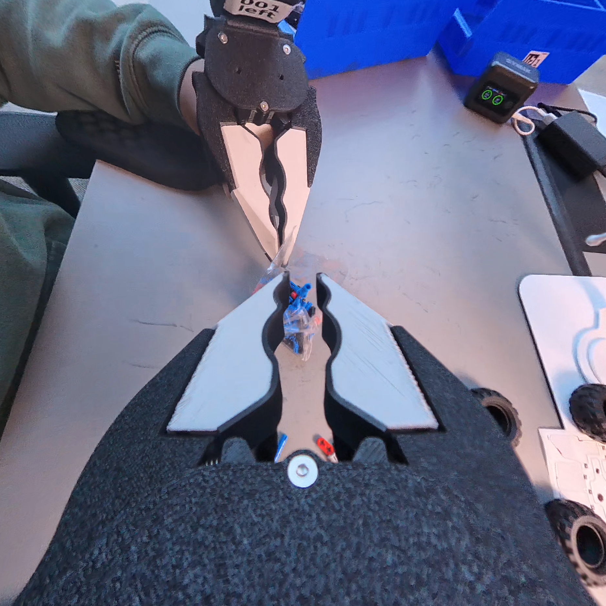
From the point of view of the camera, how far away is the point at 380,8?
0.330 metres

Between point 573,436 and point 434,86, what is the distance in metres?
0.517

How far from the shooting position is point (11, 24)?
0.743 ft

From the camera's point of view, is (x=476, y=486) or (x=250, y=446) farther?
(x=250, y=446)

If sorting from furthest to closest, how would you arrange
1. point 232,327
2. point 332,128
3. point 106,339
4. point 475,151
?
point 475,151, point 332,128, point 106,339, point 232,327

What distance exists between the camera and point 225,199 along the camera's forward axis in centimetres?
29.0

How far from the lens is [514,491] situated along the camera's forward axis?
0.052 metres

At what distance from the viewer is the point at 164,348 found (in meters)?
0.230

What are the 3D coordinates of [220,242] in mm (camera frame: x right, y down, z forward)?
(-86, -63, 272)

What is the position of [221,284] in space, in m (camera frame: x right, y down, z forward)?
(-0.081, -0.018, 0.257)

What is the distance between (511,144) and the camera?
0.408 m

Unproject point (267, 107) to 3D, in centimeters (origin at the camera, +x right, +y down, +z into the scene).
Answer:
(-2.6, -13.8, 18.5)

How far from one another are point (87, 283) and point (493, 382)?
405 millimetres

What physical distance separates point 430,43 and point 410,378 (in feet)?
1.942

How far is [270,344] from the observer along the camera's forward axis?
0.325 feet

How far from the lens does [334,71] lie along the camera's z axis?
38.4cm

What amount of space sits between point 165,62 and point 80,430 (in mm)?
301

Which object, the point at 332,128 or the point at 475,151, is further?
the point at 475,151

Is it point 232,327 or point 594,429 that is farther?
point 594,429

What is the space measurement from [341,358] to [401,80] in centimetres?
51.8

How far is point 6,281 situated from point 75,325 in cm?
5.2

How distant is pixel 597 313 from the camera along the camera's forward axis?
0.319m

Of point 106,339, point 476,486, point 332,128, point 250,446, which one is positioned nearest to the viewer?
point 476,486
